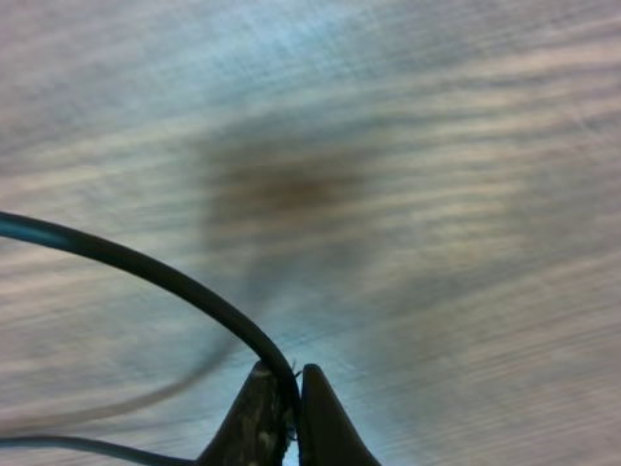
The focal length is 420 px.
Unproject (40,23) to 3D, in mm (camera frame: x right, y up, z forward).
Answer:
(-84, 65, 126)

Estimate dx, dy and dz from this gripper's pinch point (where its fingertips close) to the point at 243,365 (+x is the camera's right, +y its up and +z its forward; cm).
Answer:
(-2.2, -1.5, 6.2)

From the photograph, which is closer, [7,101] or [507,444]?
[7,101]

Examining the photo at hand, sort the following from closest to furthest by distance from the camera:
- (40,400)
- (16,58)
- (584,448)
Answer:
(16,58)
(40,400)
(584,448)

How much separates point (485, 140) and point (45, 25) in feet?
0.480

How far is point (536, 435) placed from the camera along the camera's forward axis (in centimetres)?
17.2

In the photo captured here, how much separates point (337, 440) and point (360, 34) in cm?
11.9

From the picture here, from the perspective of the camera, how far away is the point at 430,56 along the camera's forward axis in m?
0.137

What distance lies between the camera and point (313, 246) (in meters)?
0.148

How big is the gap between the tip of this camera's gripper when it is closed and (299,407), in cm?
1.1

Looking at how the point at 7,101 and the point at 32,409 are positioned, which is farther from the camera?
the point at 32,409

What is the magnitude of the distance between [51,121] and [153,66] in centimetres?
3.8

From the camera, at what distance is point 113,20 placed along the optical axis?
0.127 metres

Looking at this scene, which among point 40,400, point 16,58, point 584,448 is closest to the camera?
point 16,58

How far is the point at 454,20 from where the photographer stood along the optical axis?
13.5 centimetres

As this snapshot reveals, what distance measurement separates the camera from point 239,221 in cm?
14.4

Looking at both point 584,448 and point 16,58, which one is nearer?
point 16,58

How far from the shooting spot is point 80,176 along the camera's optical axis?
0.137 meters

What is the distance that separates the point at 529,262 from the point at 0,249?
0.187m

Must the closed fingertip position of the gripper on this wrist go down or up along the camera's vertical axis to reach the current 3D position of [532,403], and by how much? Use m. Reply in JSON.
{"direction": "down", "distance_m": 0.033}

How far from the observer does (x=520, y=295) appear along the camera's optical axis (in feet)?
0.517

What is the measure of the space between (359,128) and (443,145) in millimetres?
29

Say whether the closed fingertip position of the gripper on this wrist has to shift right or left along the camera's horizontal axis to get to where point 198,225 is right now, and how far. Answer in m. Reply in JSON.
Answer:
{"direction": "left", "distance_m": 0.036}

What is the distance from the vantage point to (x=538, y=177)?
14.8 cm

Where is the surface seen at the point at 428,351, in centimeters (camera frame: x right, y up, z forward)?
(4.5, -4.5, 16.0)

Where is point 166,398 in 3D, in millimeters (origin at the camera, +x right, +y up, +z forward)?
(-55, -62, 157)

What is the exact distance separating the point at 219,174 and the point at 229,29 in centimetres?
4.6
